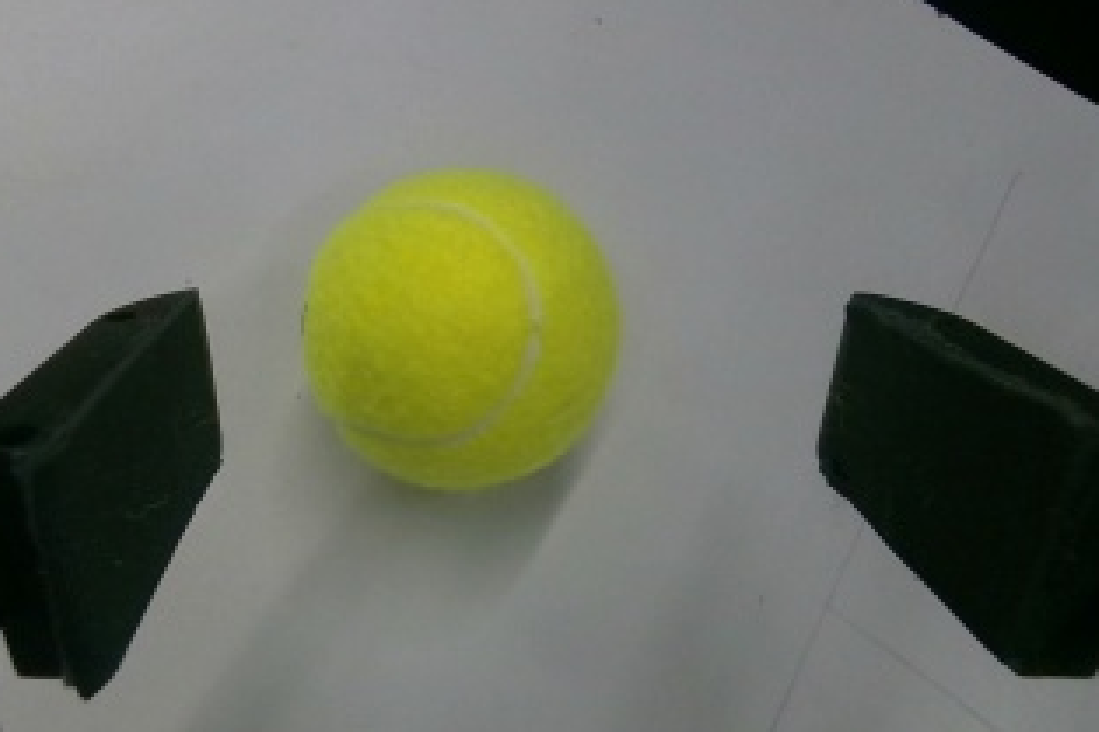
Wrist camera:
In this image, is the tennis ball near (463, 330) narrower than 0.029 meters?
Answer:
no
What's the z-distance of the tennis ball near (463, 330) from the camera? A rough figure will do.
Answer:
~13 centimeters
